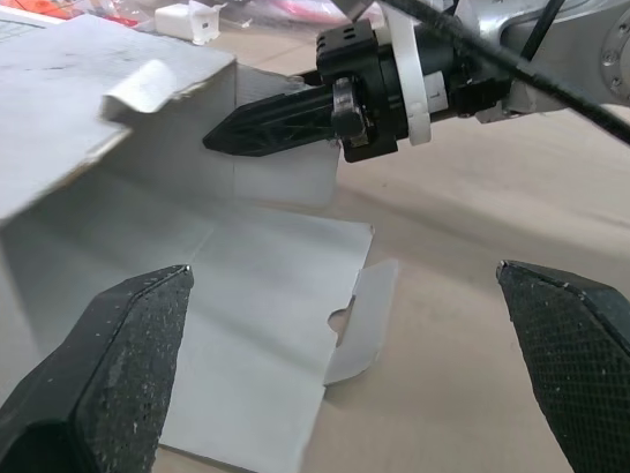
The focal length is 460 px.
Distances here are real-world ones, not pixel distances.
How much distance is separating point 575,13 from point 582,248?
0.431 feet

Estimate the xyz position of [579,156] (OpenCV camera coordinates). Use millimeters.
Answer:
(212, -65, 358)

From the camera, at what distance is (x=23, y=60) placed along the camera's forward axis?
0.19m

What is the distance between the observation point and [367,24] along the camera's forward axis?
0.707 ft

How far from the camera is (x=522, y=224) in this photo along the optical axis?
0.901 ft

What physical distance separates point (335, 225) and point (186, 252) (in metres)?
0.08

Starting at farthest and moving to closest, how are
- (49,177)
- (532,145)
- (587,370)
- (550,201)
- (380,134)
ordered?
(532,145) > (550,201) > (380,134) > (49,177) > (587,370)

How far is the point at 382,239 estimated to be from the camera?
250 mm

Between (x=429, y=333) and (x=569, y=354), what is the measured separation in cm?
12.7

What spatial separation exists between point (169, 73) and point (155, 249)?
0.280ft

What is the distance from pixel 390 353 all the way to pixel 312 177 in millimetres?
112

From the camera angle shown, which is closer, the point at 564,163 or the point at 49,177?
the point at 49,177

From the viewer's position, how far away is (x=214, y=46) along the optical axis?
1.625 ft

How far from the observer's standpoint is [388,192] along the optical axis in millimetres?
289

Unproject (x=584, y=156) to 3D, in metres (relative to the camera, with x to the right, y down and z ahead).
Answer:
(0.217, -0.065, 0.359)

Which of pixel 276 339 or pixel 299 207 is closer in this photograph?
pixel 276 339

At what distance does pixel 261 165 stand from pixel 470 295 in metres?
0.13

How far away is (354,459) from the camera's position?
0.15 metres

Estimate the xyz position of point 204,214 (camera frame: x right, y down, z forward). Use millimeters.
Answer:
(-61, -13, 252)

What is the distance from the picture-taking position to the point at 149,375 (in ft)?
0.24

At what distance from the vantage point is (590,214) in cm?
29.2

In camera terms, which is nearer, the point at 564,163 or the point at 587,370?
the point at 587,370

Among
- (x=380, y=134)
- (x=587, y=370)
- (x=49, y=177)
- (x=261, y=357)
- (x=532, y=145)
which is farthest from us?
(x=532, y=145)
